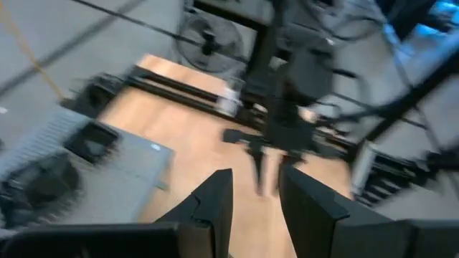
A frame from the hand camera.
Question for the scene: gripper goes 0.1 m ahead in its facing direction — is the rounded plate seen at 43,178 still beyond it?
Yes
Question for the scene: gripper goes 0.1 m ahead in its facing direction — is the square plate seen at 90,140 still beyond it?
Yes
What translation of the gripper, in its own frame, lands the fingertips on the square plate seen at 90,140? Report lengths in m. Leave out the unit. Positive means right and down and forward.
(-0.242, 0.088, 0.254)
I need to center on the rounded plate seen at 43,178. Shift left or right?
left
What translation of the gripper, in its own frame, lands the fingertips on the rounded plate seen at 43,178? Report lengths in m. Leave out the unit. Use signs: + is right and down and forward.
(-0.267, 0.113, 0.175)
